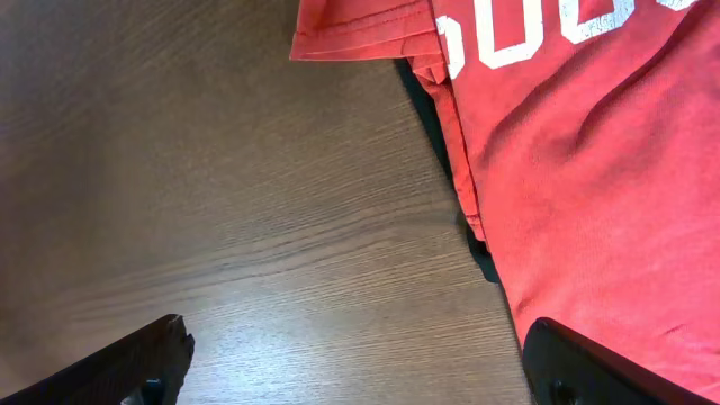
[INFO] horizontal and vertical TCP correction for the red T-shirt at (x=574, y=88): right 9.8 cm; up 5.0 cm
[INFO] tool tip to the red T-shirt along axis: 10.0 cm
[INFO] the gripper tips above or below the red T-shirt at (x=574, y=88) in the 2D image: below
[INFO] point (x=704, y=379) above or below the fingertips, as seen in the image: below
